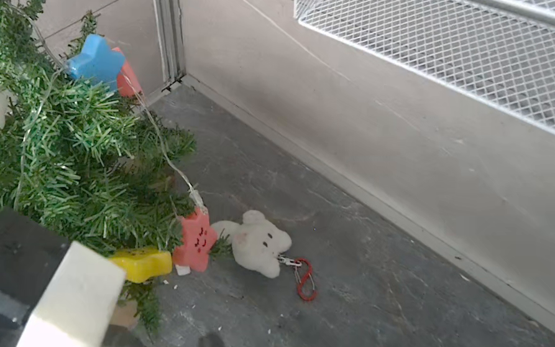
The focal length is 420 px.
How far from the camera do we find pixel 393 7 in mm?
421

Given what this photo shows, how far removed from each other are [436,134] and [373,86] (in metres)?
0.09

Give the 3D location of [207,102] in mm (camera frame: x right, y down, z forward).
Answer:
(-130, -121, 742)

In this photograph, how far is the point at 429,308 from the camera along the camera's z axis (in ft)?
1.85

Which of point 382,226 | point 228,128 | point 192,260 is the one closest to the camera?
point 192,260

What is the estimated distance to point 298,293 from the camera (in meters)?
0.55

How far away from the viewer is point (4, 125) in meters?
0.29

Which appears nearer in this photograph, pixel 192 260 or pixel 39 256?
pixel 39 256

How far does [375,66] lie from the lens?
1.766 feet

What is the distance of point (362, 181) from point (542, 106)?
32.8cm

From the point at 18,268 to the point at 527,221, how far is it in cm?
53.9

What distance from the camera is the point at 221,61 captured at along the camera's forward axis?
727 mm

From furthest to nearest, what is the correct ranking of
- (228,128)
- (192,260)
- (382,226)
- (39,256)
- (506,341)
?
1. (228,128)
2. (382,226)
3. (506,341)
4. (192,260)
5. (39,256)

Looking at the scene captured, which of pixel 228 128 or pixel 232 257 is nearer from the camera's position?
pixel 232 257

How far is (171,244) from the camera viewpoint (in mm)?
367

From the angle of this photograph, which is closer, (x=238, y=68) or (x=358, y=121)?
(x=358, y=121)

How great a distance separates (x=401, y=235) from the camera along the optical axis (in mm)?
617

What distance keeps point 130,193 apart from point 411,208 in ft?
1.36

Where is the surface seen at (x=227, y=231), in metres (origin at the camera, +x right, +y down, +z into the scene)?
(-0.071, 0.070, 0.567)

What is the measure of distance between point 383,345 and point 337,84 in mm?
295

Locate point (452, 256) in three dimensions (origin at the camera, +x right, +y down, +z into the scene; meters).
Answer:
(0.207, 0.091, 0.610)

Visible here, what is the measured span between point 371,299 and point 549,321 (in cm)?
18.5

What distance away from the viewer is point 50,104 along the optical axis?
0.28 metres
